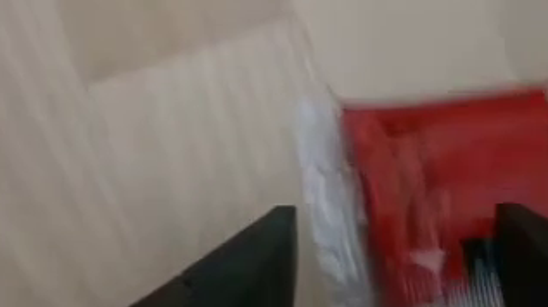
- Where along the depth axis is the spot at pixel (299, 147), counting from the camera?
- around 11.8 cm
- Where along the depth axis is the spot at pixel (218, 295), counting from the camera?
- around 7.0 cm
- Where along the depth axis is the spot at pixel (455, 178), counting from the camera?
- around 11.0 cm
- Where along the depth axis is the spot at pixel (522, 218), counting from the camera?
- around 9.4 cm
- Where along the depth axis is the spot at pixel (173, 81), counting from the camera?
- around 11.9 cm
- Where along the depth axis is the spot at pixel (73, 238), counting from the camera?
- around 11.2 cm
